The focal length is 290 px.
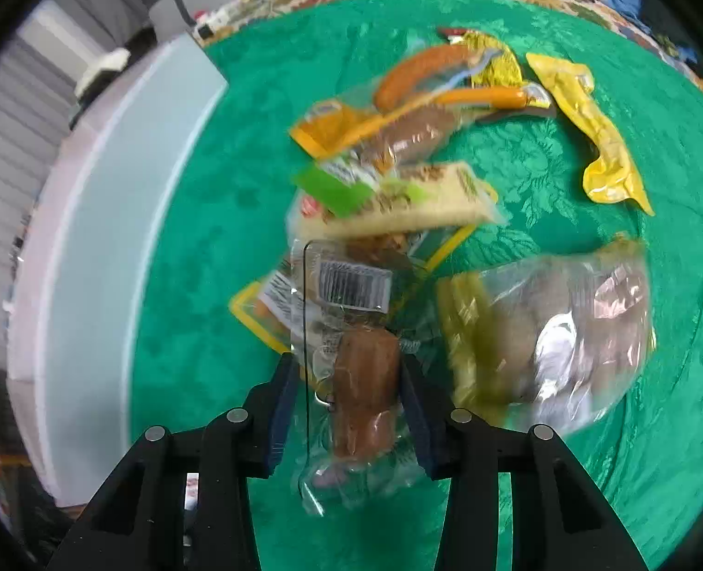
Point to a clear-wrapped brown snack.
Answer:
(363, 393)

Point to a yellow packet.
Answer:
(595,139)

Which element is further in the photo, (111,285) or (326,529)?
(111,285)

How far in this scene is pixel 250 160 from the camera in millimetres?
207

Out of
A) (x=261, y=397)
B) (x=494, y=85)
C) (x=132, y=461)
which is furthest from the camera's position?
(x=494, y=85)

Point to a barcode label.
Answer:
(354, 285)

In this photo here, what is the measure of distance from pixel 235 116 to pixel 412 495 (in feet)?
1.107

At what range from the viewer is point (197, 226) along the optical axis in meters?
0.205

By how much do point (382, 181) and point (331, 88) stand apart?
14.9cm

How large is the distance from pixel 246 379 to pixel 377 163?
14.6 cm

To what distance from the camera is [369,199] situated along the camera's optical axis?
0.126m

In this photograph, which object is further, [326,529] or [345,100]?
[345,100]

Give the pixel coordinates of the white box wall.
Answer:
(86, 222)

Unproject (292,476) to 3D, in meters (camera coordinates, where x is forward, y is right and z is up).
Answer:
(0.139, -0.034, -0.113)

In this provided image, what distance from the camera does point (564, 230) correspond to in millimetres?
132

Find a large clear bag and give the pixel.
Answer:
[558, 333]

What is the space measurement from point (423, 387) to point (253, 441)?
57 mm

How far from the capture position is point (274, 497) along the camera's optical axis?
0.137m

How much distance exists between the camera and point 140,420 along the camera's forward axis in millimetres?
178

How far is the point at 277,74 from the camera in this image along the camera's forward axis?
9.30 inches

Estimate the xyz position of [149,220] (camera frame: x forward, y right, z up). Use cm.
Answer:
(18.8, -16.5, 5.4)

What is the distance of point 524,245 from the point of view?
138 mm
